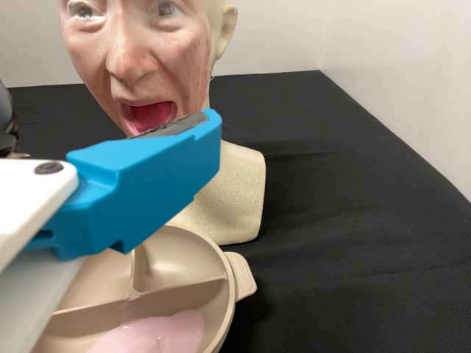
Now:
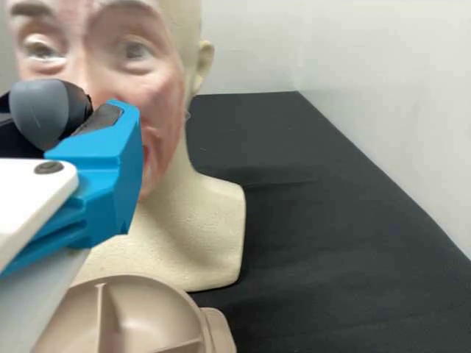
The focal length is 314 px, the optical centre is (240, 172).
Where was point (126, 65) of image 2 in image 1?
[159, 22]
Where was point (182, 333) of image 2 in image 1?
[208, 273]
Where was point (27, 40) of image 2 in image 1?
[71, 1]
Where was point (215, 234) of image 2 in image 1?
[237, 193]
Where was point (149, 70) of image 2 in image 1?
[179, 27]
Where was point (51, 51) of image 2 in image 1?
[92, 10]
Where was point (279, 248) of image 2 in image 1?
[297, 210]
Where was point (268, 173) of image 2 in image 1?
[289, 146]
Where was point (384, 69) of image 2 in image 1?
[407, 40]
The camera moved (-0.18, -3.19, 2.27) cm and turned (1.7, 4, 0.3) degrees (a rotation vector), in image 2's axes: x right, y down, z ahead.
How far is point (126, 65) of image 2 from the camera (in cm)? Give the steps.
Match in image 1: (159, 22)
Lens distortion: small
With the camera's turn undone = (159, 22) rotated by (-1.7, -4, -0.3) degrees = (136, 31)
Shift in y = 31 - 65 = -34 px
Pixels from centre = 31 - 172 = -141 px
Depth = (focal length × move down - pixels from centre × move ahead) / shift = (314 × (-3.19) - (-141) × 2.27) / (-34) = (-1001.66 - (-320.07)) / (-34) = -681.59 / (-34) = 20.0 cm
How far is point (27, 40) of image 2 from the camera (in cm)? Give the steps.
Match in image 1: (71, 1)
Lens distortion: too large to triangulate
Estimated depth ≈ 21.0 cm
